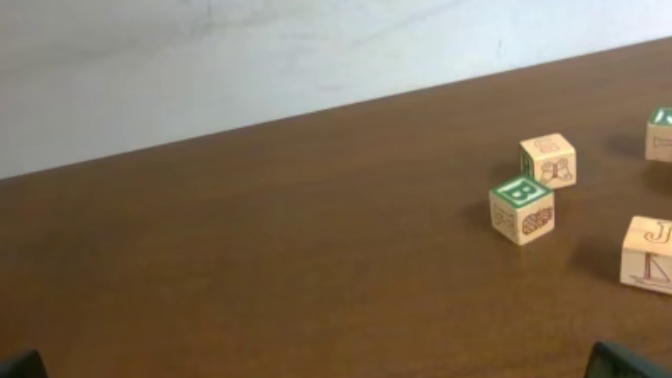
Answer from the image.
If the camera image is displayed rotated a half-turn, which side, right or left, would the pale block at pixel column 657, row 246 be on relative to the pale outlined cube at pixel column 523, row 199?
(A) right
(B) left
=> B
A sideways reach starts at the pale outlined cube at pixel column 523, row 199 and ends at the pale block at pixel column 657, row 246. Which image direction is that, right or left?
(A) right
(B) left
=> A
